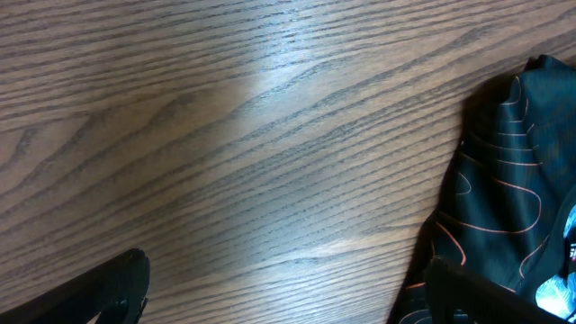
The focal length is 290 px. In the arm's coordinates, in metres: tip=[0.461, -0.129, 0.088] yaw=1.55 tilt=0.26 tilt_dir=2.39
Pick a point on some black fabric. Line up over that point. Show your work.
Black fabric: pixel (492, 229)
Spot straight below the gripper: (261, 177)
Gap right in the image ≈ 0.158 m
Gap up in the image ≈ -0.038 m
Image right, in the arm's axes = (cos(yaw), sin(yaw)) = (cos(1.55), sin(1.55)) = (0.021, 1.000)
Image up, in the arm's axes = (-sin(yaw), cos(yaw)) = (-1.000, 0.021)
Move = gap right * image right + gap up * image up = 0.158 * (0.021, 1.000) + (-0.038) * (-1.000, 0.021) = (0.041, 0.157) m
Target = tip + move = (0.461, -0.129) + (0.041, 0.157) = (0.502, 0.028) m
Length of the move = sqrt(0.041^2 + 0.157^2) = 0.162 m
Already lined up (within 0.02 m)? 0.162 >= 0.02, so no
